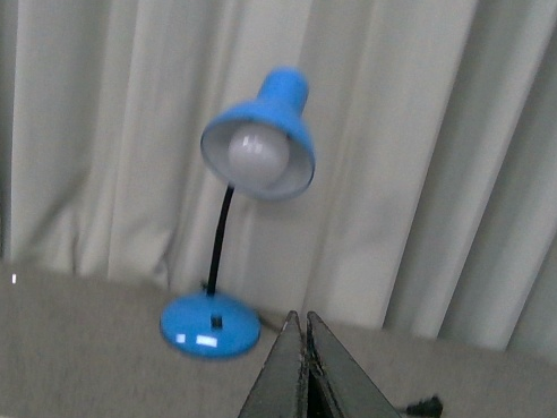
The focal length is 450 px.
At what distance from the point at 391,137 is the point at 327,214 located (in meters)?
0.139

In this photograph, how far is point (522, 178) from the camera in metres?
0.636

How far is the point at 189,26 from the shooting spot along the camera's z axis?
0.556 m

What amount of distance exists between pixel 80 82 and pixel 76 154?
0.347 feet

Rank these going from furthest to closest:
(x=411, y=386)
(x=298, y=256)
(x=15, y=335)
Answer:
(x=298, y=256)
(x=411, y=386)
(x=15, y=335)

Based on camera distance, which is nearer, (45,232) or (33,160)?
(33,160)

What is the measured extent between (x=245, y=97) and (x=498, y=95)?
12.57 inches

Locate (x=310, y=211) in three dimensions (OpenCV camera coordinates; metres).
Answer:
(0.045, 0.004, 0.644)

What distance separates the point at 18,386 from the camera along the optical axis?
1.513 feet

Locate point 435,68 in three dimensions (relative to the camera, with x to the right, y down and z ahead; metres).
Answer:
(0.190, -0.170, 0.561)

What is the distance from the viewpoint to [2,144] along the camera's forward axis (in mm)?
635

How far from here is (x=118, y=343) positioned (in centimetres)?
55.5

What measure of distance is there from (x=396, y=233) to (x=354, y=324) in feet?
0.530

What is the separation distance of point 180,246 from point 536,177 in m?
0.508

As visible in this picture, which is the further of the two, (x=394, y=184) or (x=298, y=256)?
(x=298, y=256)

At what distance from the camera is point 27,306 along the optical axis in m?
0.591

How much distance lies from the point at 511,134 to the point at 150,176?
47.6 centimetres

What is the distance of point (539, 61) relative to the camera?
22.10 inches

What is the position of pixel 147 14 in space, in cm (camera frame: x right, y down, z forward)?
(-15.7, -23.4, 53.8)

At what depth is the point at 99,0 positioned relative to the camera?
0.573 m

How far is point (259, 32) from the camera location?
1.843ft

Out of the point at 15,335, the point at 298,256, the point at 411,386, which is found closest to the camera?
the point at 15,335

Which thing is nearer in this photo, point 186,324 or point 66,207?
point 186,324
